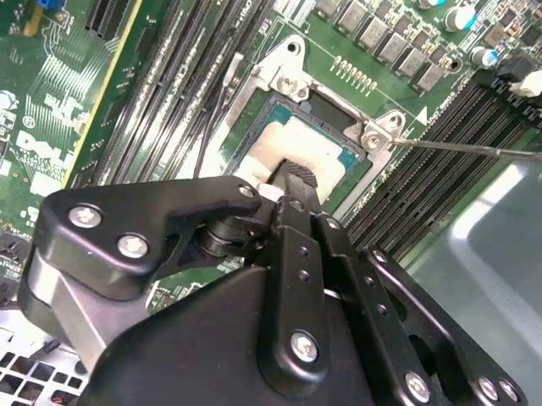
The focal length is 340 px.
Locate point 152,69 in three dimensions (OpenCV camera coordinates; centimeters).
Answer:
(-4.8, -5.4, 13.7)

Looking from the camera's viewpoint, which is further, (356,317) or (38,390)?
(38,390)

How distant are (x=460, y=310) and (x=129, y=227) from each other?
0.489 ft

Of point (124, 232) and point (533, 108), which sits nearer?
point (124, 232)

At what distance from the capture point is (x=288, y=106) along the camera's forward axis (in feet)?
0.476

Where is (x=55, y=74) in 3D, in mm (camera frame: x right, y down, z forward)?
(-90, -53, 139)

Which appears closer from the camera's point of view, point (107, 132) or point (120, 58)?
point (120, 58)

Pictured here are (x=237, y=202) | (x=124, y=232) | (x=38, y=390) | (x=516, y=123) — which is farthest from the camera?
(x=38, y=390)

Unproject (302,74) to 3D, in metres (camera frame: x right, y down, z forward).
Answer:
(0.014, -0.053, 0.140)

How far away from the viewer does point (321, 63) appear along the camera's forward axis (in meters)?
0.140

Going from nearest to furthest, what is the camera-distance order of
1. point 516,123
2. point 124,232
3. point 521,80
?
point 124,232 → point 521,80 → point 516,123

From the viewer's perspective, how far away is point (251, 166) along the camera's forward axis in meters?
0.153

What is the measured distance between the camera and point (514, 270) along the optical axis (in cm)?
14.2

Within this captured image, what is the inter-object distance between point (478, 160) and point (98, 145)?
0.173 meters

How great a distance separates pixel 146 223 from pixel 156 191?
0.016 metres

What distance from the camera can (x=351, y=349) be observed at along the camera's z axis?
79mm

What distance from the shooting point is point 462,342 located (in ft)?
0.318

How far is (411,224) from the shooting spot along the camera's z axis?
0.176m

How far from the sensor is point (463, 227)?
0.572 ft

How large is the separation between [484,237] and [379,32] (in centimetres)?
10.9

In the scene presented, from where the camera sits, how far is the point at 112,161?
0.503 ft

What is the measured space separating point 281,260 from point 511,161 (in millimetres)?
145

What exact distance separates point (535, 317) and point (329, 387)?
10.8 centimetres
